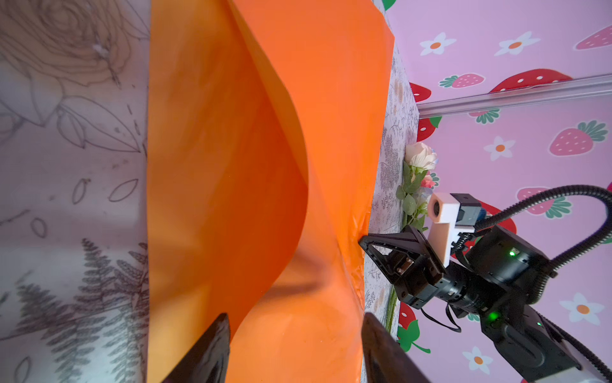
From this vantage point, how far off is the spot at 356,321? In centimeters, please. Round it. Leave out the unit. 29
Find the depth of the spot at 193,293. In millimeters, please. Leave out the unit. 117
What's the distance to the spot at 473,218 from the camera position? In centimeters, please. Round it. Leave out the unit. 26
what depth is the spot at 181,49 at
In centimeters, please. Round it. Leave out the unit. 10
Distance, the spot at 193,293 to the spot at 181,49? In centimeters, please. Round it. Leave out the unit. 12
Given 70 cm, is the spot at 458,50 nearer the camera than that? yes
